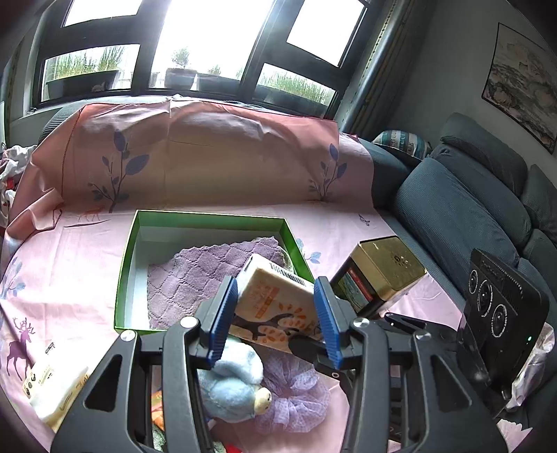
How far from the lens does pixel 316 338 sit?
0.438 ft

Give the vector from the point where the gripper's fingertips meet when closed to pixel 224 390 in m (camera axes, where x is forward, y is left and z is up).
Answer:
(0.023, 0.052, -0.119)

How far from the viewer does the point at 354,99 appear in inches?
43.60

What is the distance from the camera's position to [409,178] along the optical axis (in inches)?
34.02

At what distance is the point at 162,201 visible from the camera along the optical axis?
1.476 ft

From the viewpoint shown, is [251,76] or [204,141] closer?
[204,141]

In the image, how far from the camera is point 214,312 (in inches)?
3.35

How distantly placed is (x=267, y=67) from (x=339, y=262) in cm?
113.7

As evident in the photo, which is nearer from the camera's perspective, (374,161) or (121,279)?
(121,279)

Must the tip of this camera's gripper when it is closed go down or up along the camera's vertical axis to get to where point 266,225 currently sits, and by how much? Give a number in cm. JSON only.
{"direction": "up", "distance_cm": 4.0}

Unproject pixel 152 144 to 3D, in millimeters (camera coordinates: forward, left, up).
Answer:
(388, 282, 186)

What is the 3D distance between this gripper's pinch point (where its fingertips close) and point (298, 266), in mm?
225

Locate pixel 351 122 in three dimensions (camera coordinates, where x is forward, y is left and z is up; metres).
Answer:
(1.164, -0.448, 0.660)

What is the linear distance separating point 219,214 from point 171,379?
320 mm

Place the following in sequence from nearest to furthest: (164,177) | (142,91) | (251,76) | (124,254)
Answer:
(124,254) < (164,177) < (142,91) < (251,76)

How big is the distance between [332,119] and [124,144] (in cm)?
140.6

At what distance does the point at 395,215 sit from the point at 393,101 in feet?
3.002

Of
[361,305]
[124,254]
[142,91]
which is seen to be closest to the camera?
[124,254]

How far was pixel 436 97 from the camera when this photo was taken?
90.0 centimetres

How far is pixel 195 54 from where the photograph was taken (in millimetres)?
784

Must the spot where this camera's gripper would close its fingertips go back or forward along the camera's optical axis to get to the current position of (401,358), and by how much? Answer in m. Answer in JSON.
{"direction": "back", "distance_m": 0.068}

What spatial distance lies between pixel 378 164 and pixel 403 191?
0.193m

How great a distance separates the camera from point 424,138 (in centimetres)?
106.1

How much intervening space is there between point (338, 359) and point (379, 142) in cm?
119.1

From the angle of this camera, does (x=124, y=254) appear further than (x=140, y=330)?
Yes

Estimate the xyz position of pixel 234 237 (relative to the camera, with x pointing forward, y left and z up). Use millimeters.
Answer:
(386, 82, -18)

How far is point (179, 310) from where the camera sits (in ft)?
0.827
